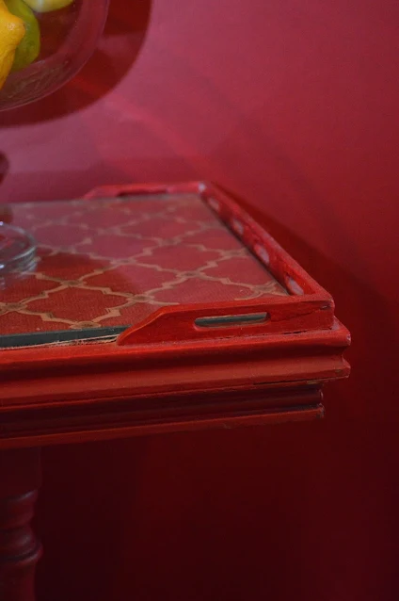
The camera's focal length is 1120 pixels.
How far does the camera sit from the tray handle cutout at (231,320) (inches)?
Roughly 44 inches.
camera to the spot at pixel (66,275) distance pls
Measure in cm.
Roughly 130 centimetres.
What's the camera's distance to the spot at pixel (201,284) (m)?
Roughly 1.25 metres.
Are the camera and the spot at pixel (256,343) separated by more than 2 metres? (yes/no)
No.
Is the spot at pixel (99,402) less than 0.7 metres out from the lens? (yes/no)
No.
